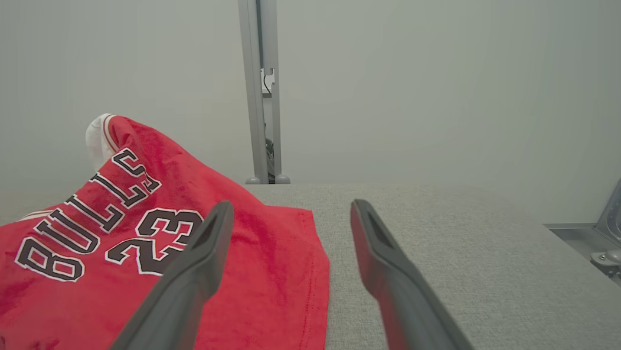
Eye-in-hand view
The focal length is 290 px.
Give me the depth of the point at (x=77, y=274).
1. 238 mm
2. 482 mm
1. 238 mm
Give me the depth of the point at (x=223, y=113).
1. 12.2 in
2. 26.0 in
2. 26.0 in
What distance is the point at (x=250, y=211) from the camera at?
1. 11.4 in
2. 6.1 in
1. 11.4 in
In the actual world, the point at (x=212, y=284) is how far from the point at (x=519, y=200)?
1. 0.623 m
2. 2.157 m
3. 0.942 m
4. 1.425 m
3. 0.942 m
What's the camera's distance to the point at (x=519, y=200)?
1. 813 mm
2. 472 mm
1. 813 mm
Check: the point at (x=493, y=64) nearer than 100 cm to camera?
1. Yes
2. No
1. Yes
